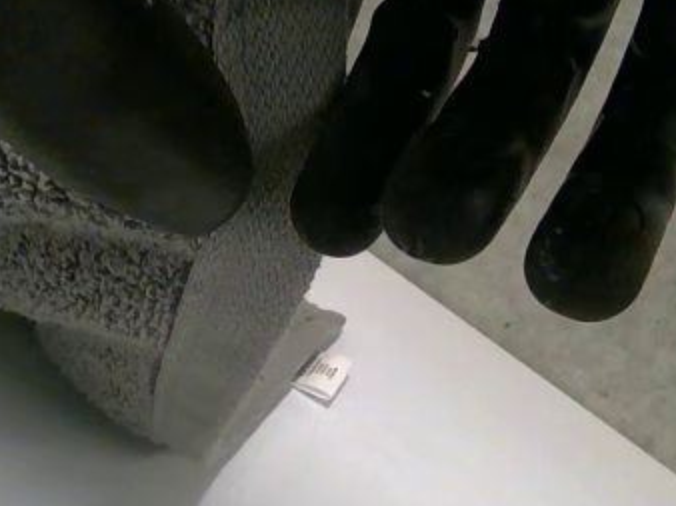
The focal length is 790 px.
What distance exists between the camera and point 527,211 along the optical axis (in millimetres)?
635

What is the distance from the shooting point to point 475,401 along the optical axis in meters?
0.508

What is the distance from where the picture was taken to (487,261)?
65.0 centimetres

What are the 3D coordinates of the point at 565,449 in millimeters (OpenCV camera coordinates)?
(156, 134, 530)

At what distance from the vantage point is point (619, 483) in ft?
1.755

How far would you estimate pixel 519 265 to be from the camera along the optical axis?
643mm

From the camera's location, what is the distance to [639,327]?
2.040ft

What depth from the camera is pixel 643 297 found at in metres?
0.618

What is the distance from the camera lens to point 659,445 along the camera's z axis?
2.057ft

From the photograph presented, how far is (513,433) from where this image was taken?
49.4 cm
